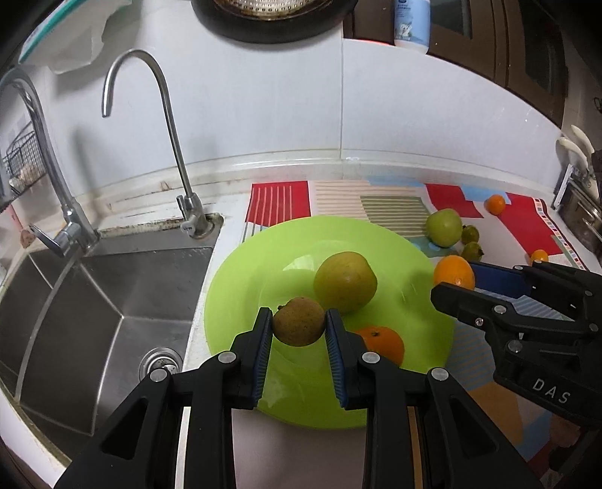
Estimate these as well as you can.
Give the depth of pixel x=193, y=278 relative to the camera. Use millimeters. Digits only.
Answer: 338
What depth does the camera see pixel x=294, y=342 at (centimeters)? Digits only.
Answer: 11.2
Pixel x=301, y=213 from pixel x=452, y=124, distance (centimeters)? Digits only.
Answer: 32.3
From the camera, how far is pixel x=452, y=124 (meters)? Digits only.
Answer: 0.295
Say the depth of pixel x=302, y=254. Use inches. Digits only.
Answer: 9.7
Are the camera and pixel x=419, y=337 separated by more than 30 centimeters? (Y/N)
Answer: N
